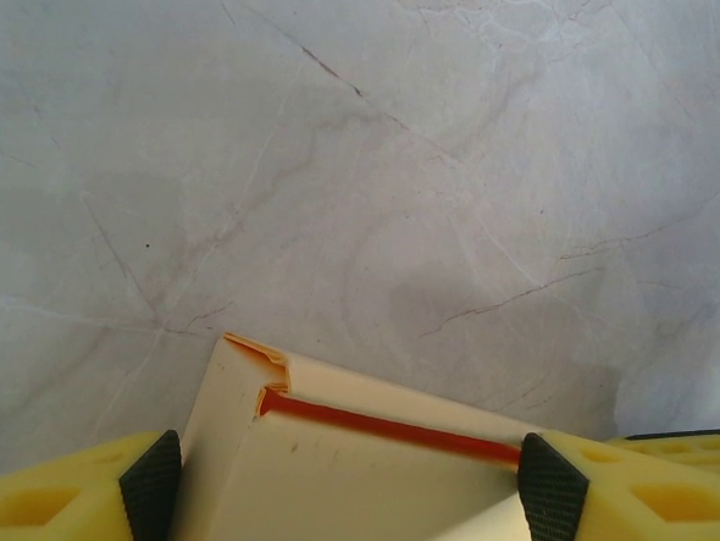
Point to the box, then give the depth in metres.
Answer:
(331, 470), 0.076 metres

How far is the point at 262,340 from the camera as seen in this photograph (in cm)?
10.9

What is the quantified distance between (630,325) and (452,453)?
0.116 m

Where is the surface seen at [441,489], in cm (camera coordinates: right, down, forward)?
(1.5, 4.0, 8.6)

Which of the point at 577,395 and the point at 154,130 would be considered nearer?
the point at 154,130

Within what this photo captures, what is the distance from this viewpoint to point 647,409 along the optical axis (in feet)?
0.591

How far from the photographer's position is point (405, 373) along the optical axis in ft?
0.421

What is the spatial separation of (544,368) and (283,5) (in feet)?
0.414

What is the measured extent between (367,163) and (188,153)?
42 millimetres

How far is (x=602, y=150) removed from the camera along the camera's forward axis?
15.6 cm

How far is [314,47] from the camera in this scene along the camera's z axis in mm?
109

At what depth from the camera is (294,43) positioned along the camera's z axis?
0.350 feet

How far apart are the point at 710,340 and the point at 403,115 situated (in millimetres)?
166

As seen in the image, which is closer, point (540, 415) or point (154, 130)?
point (154, 130)

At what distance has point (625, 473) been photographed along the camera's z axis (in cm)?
7.1

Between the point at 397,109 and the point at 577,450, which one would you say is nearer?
the point at 577,450

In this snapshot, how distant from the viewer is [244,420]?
0.073 metres

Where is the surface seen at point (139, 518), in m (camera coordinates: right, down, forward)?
(-0.035, 0.039, 0.074)
